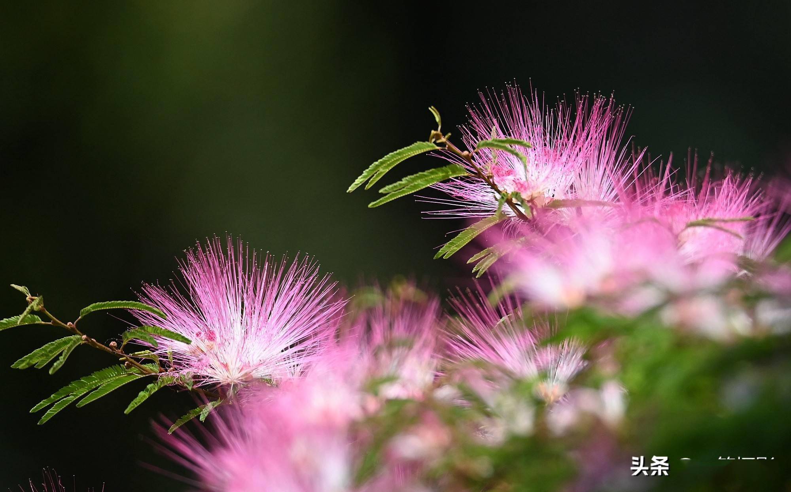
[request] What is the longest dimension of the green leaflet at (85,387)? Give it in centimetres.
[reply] About 3.1 centimetres.
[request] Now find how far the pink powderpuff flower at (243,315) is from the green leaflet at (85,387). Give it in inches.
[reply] They're about 1.6 inches apart.
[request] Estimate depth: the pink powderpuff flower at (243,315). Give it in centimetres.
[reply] About 29.6 centimetres.
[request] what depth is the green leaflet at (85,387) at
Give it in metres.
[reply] That's 0.292 metres.
